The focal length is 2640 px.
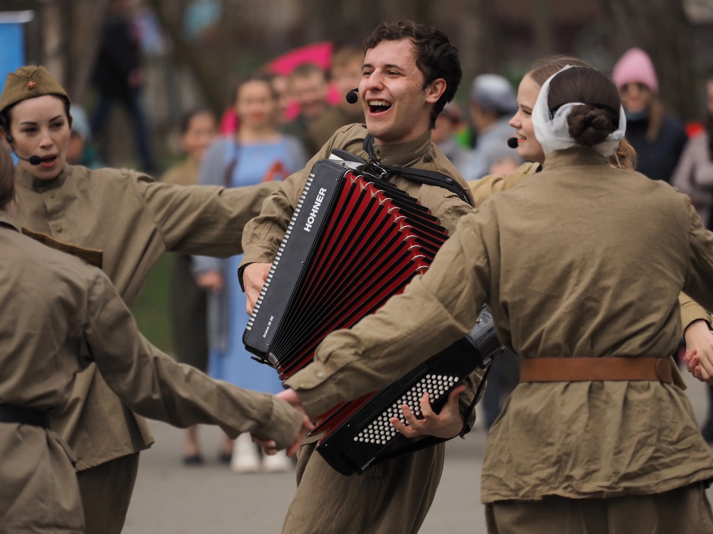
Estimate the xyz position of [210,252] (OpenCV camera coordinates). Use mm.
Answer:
(-564, -58, 10219)

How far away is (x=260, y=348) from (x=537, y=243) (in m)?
1.42

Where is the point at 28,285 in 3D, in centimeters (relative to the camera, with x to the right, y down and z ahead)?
(-87, 5, 701)

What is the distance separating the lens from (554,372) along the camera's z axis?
7.34 metres

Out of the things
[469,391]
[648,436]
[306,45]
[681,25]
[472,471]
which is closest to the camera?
[648,436]

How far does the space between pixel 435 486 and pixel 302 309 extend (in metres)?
1.14

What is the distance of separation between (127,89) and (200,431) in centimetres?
1761

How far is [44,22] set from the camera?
1669 cm

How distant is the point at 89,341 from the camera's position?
23.8 ft

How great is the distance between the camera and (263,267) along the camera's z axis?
896 cm

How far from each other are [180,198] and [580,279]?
2.98 metres

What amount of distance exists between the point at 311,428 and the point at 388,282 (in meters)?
0.66

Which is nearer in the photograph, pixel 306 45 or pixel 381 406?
pixel 381 406

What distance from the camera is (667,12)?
24953 millimetres

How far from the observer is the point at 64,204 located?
31.5ft

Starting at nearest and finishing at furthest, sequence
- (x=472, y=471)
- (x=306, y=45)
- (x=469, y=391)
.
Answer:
(x=469, y=391)
(x=472, y=471)
(x=306, y=45)

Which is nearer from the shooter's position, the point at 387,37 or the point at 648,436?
the point at 648,436

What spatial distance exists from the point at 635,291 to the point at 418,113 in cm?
208

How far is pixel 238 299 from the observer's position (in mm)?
17000

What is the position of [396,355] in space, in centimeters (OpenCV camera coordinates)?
(11, 25, 734)

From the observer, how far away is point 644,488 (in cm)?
712

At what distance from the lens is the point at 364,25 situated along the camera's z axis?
130 ft

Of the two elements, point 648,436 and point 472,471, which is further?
point 472,471
